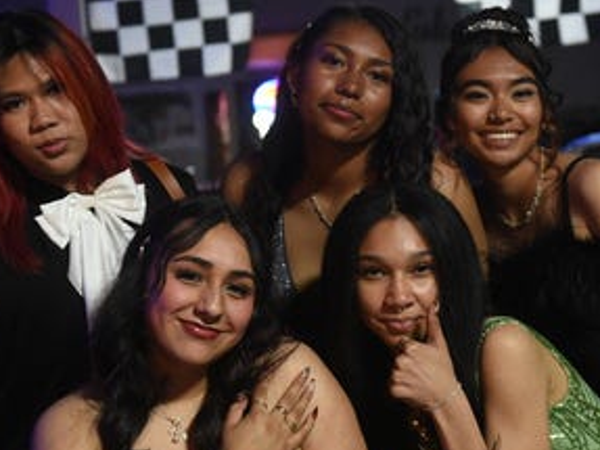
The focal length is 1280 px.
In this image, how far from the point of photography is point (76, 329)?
248cm

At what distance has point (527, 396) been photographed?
2050mm

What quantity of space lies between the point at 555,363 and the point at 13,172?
1.13m

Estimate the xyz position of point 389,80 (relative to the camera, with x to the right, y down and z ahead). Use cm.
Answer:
(20, -31, 280)

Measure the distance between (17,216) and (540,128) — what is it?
1.12 m

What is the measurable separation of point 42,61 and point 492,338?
3.39ft

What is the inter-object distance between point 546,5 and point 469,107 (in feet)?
14.5

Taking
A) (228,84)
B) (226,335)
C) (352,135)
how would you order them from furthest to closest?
(228,84) → (352,135) → (226,335)

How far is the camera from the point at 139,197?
8.49 ft

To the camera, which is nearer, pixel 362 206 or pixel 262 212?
pixel 362 206

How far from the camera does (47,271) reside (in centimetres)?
249

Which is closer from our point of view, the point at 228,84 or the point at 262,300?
the point at 262,300

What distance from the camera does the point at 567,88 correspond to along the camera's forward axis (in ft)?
58.2

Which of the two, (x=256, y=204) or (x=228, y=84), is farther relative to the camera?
(x=228, y=84)

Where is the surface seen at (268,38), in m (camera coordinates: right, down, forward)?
(-0.39, -2.32, 16.08)

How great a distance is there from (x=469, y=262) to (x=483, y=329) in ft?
0.42

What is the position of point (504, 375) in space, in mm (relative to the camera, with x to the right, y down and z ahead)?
(329, 242, 2057)

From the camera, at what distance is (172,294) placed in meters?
2.12

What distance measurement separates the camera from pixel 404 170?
9.20 ft

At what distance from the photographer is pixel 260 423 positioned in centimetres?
200

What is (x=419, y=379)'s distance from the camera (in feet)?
6.61

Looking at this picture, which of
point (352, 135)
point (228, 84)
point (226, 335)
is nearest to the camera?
point (226, 335)

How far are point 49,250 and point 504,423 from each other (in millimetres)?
977
